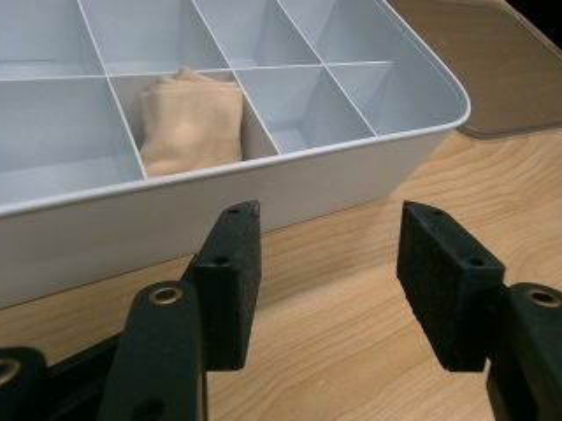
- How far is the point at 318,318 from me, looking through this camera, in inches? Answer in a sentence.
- The distance between the lens and the point at 318,318 is 7.9 in.
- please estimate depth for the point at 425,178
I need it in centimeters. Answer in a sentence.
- From the viewpoint of this photo, the point at 425,178 is 28.9 cm away.
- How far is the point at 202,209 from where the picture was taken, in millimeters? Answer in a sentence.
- From where the picture was taken, the point at 202,209 is about 156 mm away.
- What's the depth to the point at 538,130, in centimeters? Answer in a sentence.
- Looking through the camera, the point at 538,130 is about 38.2 cm away.
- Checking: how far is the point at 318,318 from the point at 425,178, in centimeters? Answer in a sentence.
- The point at 318,318 and the point at 425,178 are 15.1 cm apart.
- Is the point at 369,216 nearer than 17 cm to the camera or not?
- nope
